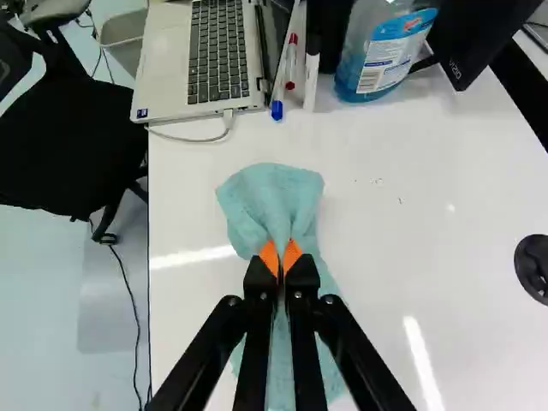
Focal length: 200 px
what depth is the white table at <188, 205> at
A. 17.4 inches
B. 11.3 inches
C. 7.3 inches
B
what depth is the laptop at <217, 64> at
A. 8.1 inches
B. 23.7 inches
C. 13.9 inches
C
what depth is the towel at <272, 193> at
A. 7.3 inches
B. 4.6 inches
A
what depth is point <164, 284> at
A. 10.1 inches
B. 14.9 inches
A
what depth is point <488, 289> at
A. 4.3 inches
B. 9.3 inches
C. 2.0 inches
B
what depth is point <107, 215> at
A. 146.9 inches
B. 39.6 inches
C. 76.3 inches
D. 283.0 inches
B
